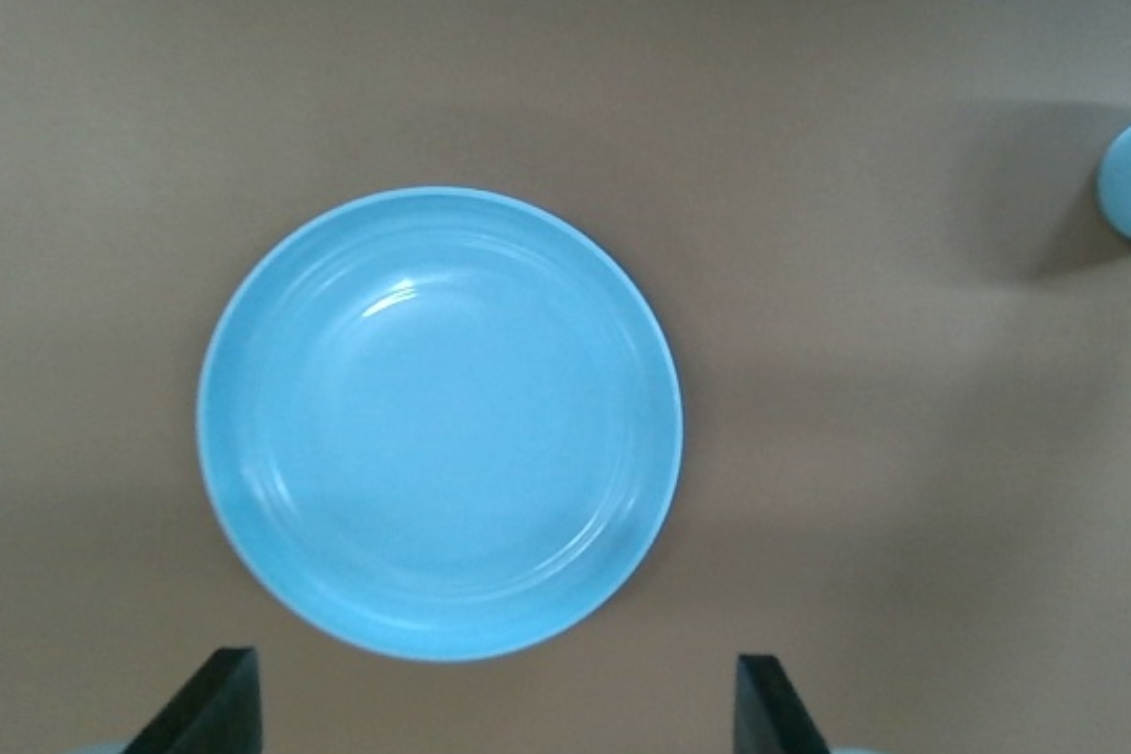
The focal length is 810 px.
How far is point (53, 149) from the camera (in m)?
0.338
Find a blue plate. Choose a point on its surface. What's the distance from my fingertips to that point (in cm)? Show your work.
Where the fingertips would meet: at (504, 673), depth: about 16.4 cm
Blue plate: at (442, 411), depth: about 35.2 cm
Ahead = object depth - fingertip depth = 35.2 - 16.4 = 18.8 cm
Right of the fingertips: about -3.9 cm
Down from the fingertips: about -4.5 cm
Total distance = sqrt(ahead^2 + right^2 + down^2) = sqrt(18.8^2 + (-3.9)^2 + (-4.5)^2) = 19.7 cm
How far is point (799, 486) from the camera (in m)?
0.366
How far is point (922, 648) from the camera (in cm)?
37.7
